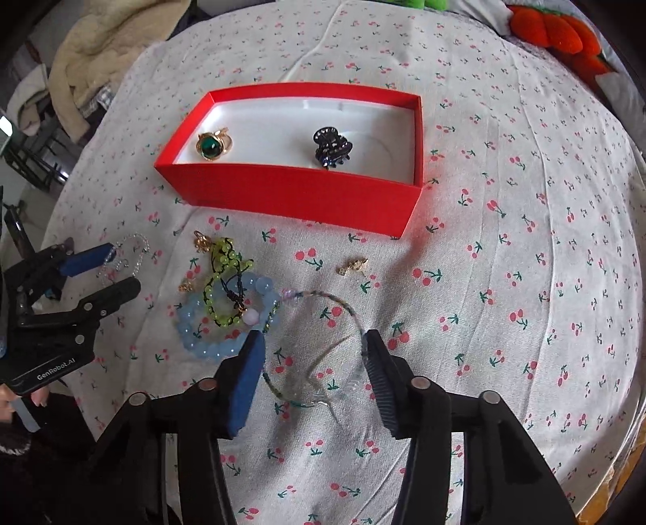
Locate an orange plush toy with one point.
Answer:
(557, 31)

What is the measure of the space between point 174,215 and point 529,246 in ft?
0.97

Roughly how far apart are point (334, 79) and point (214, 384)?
29.2 cm

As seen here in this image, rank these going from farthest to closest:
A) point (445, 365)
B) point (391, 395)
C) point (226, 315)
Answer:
point (226, 315) > point (445, 365) > point (391, 395)

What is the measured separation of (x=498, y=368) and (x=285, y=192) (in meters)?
0.18

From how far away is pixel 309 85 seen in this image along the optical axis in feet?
0.49

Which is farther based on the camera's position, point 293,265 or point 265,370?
point 293,265

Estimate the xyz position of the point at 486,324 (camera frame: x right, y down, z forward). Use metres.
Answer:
(0.113, 0.034, 0.134)

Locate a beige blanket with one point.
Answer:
[92,52]

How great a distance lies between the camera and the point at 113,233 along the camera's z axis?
20.1cm

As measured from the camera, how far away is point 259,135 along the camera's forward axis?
0.16 metres

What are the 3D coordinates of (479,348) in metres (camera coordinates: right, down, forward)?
(0.106, 0.049, 0.131)

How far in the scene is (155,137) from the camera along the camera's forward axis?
230 mm

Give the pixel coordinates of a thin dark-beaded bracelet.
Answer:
(342, 304)

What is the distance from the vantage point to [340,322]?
15.1 cm

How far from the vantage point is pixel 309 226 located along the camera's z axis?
0.17m

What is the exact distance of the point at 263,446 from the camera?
124 mm

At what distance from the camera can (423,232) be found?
6.21 inches

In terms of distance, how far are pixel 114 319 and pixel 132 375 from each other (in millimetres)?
56

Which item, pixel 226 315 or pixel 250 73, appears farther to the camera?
pixel 250 73
